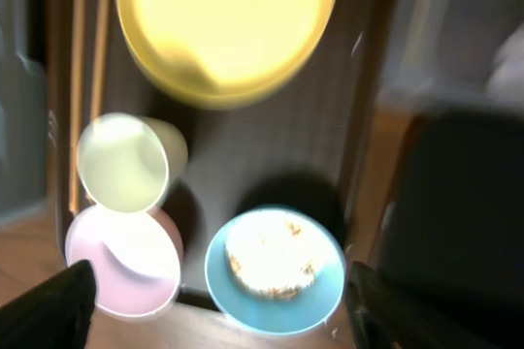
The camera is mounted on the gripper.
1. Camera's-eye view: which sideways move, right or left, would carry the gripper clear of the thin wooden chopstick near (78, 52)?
right
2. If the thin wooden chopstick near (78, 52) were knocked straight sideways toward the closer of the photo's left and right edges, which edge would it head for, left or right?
left
